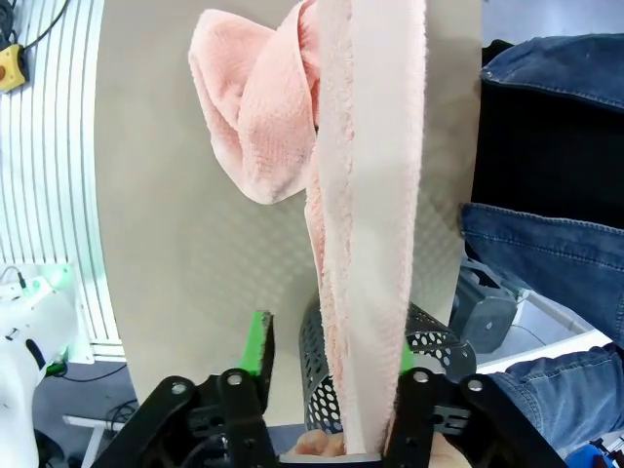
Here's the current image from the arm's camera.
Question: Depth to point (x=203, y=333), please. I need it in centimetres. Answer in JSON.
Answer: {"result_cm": 55}

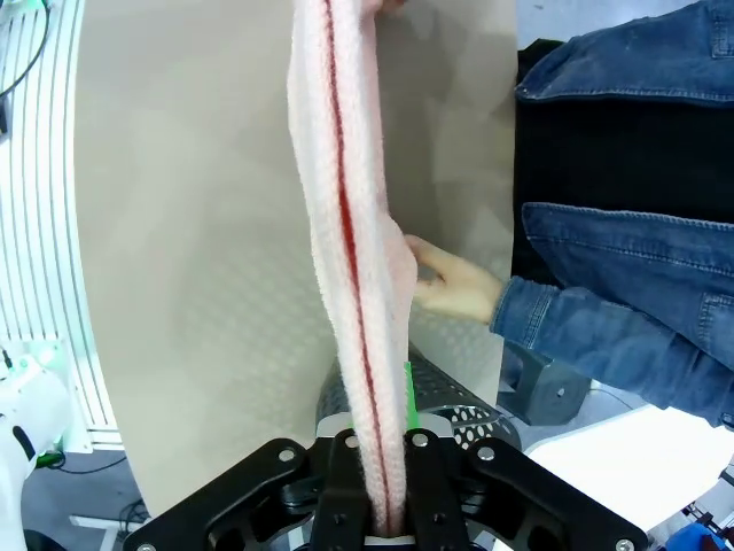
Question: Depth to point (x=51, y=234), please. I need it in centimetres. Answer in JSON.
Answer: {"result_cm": 55}

